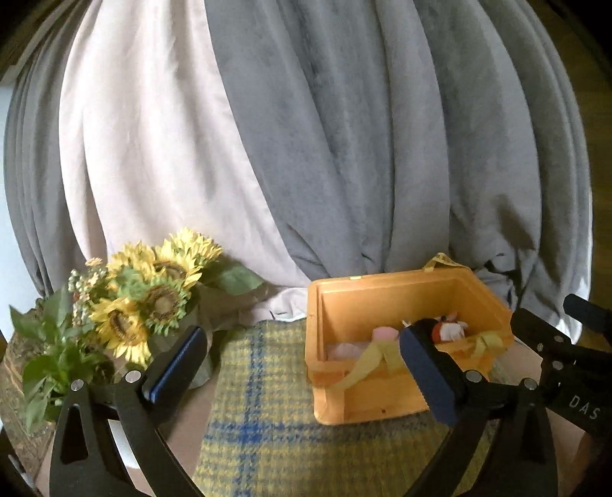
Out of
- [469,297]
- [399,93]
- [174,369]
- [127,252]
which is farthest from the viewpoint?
[469,297]

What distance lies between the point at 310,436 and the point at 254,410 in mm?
98

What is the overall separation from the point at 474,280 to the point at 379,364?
246 mm

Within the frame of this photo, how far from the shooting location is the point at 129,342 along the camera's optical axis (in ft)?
0.71

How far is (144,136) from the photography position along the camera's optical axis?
314 millimetres

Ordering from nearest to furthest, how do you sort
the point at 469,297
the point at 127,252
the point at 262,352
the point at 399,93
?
the point at 399,93 → the point at 127,252 → the point at 469,297 → the point at 262,352

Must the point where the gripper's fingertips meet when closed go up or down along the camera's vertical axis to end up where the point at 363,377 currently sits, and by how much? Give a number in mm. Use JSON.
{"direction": "down", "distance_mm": 86}

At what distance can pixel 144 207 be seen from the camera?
1.163ft

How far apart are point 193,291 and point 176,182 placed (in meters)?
0.19

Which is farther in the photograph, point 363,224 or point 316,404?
point 363,224

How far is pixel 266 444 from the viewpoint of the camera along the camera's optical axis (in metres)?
0.25

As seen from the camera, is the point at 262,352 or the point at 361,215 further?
the point at 262,352

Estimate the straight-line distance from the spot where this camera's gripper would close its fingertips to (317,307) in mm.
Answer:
201

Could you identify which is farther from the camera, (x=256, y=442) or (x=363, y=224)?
(x=363, y=224)

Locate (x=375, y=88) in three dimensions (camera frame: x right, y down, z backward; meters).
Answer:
(0.117, -0.276, -0.290)

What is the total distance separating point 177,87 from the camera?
0.27m

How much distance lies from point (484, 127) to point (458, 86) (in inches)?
3.44

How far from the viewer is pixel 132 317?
202 millimetres

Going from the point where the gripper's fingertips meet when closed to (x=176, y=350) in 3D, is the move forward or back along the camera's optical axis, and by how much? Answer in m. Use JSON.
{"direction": "back", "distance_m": 0.049}

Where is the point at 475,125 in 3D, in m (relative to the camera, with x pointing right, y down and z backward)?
(0.282, -0.221, -0.260)

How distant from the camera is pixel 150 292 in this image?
237mm

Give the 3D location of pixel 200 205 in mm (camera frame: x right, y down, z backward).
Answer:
(-175, -92, -366)

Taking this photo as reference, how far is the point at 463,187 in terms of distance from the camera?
0.34 m

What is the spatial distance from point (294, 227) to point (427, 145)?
0.850 feet

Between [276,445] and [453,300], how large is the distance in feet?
1.26

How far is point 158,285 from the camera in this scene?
0.809 feet

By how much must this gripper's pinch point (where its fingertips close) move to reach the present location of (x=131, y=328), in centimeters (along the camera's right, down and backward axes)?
(-19.2, 4.2, -7.4)
